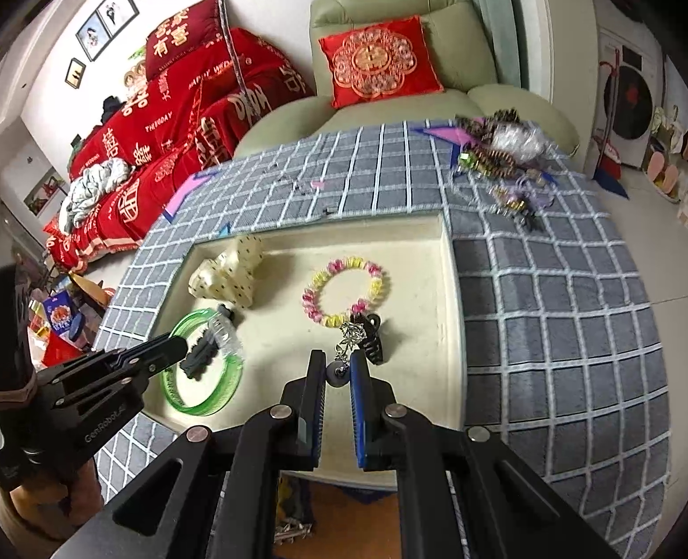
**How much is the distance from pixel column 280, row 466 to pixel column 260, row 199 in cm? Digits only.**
37.1

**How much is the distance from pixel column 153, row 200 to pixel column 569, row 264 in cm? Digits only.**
150.0

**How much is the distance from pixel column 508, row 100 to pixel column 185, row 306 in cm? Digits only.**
91.1

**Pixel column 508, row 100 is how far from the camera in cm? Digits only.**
55.6

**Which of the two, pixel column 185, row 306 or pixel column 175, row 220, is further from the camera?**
pixel column 175, row 220

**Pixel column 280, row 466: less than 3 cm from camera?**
No

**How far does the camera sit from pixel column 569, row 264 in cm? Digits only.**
19.4

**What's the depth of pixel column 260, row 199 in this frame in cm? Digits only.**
37.4

